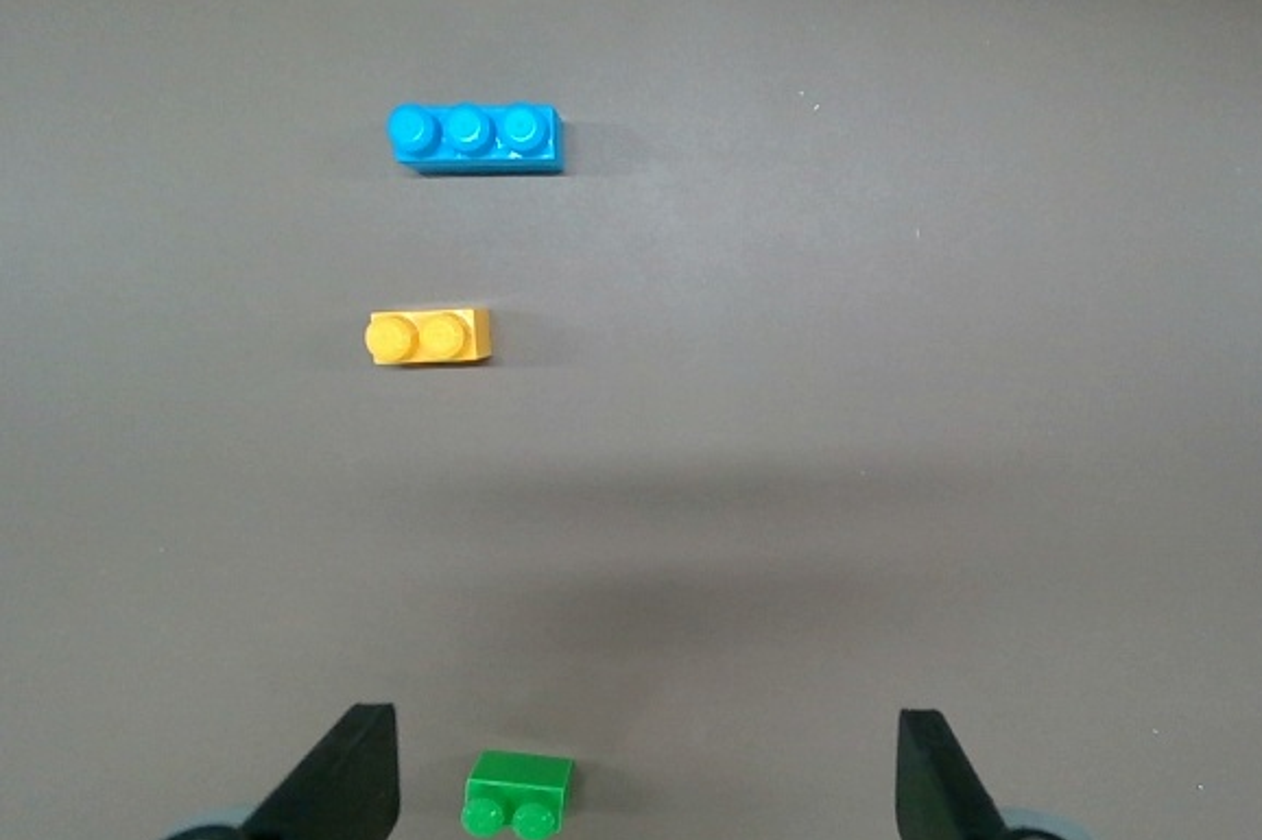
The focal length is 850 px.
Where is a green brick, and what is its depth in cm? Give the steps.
Pixel: (520, 797)
Edges: (466, 791), (565, 802)
Size in pixels = sqrt((565 - 466)^2 + (802 - 791)^2) = 100 px
Actual size ≈ 6.4 cm
Depth = focal length * actual size / size in pixels = 850 * 6.4 / 100 = 54.4 cm
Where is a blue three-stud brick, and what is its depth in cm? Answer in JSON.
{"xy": [474, 136], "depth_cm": 48.2}
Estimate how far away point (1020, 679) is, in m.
0.57
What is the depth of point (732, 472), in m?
0.56
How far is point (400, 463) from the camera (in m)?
0.55
